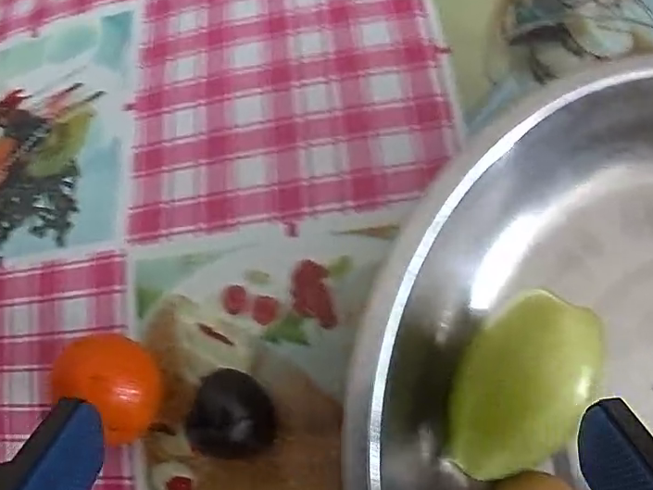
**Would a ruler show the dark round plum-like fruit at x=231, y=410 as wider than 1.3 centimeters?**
Yes

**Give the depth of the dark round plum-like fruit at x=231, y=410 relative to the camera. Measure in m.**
0.156 meters

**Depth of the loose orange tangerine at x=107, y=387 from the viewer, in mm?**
151 millimeters

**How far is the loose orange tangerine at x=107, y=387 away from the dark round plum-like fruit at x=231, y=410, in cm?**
3.7 centimeters

